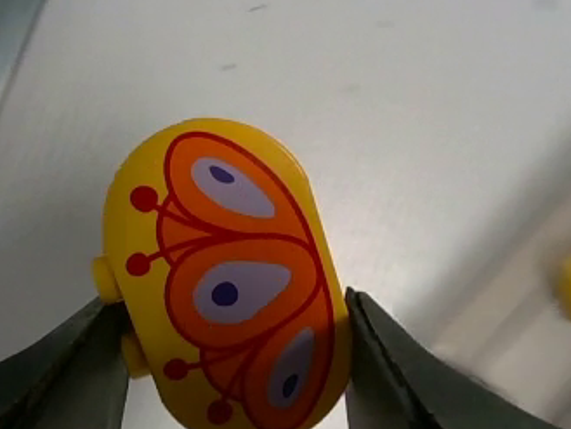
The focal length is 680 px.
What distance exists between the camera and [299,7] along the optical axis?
305mm

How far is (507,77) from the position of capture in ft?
1.049

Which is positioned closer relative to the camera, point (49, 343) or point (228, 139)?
point (49, 343)

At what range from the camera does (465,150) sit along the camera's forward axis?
31.3 cm

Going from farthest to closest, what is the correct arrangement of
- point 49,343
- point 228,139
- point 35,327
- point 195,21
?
point 195,21, point 35,327, point 228,139, point 49,343

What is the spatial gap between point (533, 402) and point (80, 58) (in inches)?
9.91

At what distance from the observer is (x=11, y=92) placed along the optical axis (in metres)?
0.281

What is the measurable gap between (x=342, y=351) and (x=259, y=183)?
37 mm

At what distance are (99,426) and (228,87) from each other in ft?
0.659

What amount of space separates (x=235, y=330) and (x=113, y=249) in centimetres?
2.7

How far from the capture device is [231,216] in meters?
0.127

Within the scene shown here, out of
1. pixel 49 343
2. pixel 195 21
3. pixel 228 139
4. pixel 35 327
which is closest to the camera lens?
pixel 49 343

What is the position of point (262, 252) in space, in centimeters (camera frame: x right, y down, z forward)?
(-0.4, 0.7, 12.7)

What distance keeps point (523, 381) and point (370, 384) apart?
8.68 inches

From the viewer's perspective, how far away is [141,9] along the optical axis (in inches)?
11.52

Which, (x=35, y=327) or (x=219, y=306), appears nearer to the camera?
(x=219, y=306)

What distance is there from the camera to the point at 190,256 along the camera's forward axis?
0.125 meters

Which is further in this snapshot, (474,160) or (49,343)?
(474,160)

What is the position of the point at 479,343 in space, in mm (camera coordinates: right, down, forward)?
(87, 58, 307)

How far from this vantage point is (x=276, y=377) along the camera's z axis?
5.05 inches

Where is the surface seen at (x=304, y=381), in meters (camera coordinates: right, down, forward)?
(0.004, 0.032, 0.130)

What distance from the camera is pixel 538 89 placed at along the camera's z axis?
0.322 m

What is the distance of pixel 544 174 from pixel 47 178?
0.222m
